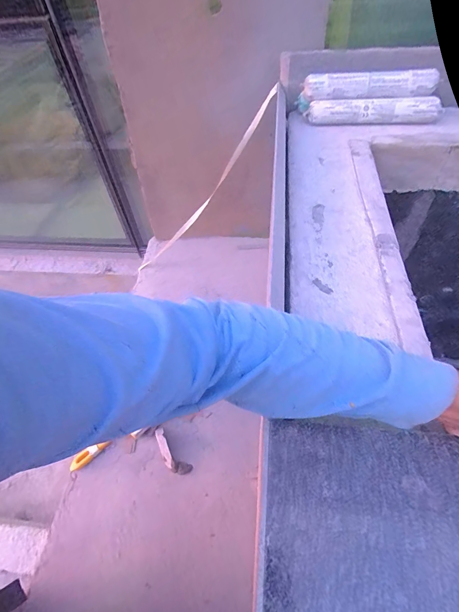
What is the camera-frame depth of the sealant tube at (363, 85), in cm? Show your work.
Edges: (303, 88), (438, 82)
Physical span parallel to the image plane ~ 28.4 cm
Span in the image = sqrt((438 - 303)**2 + (88 - 82)**2) = 135 px
Focal length ~ 320 px
Depth = focal length * physical span / span in the image = 320 * 28.4 / 135 = 67.3 cm
